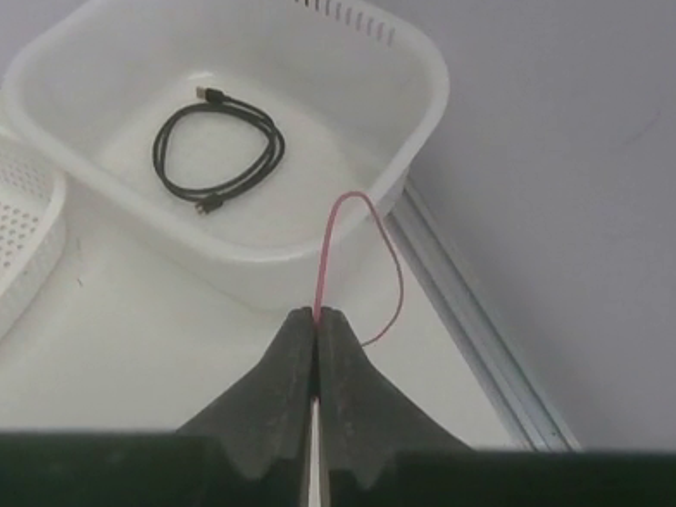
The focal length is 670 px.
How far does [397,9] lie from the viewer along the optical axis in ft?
2.084

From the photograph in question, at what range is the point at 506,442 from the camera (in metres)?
0.562

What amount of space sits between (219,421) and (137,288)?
22.35 inches

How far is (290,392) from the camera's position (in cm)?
9.6

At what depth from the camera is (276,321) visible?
24.07 inches

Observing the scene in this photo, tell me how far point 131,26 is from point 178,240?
0.301m

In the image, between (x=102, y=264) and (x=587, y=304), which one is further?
(x=102, y=264)

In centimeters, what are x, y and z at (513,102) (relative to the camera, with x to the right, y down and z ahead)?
(13.4, -11.7, 51.6)

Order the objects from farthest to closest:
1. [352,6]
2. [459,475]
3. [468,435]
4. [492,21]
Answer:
[352,6] → [468,435] → [492,21] → [459,475]

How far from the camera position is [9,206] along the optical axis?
0.664 m

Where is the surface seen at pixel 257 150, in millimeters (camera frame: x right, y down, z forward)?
(-86, -111, 713)

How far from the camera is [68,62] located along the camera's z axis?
61.7 centimetres

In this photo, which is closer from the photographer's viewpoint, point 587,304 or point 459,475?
point 459,475

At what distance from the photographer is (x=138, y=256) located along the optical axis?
64.4 cm

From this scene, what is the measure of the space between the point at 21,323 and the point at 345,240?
31.4cm

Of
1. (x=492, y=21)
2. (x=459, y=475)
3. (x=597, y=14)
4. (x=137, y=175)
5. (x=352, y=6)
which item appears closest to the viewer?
(x=459, y=475)

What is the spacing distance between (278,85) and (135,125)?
0.163 m

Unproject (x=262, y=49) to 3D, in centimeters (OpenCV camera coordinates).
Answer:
(-8.2, -22.3, 72.1)

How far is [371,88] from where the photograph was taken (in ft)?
2.180

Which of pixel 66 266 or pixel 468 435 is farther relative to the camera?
pixel 66 266

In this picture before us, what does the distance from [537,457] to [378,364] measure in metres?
0.567

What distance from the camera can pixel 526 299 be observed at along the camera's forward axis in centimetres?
59.9

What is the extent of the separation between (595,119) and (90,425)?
457 mm
